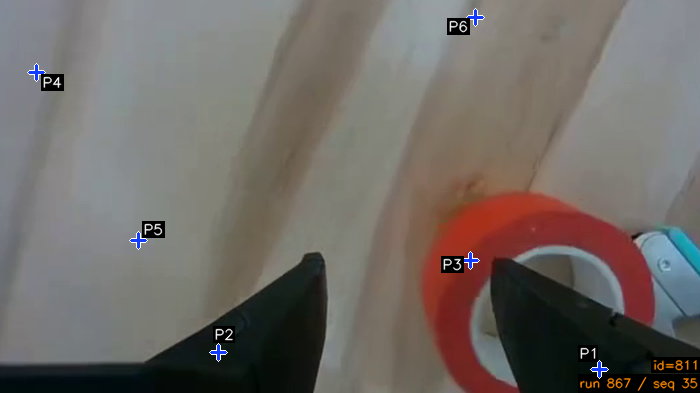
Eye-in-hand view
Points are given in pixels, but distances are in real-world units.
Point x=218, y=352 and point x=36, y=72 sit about 10.8 centimeters from each other.
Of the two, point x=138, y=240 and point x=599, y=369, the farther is point x=138, y=240.
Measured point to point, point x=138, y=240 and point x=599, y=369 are 12.6 centimeters apart.
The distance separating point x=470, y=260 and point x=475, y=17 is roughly 6.9 centimeters.
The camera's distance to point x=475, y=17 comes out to 12.2 centimeters.
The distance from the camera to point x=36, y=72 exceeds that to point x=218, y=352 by 6.2 centimeters.
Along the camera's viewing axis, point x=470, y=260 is 11.3 centimeters out.
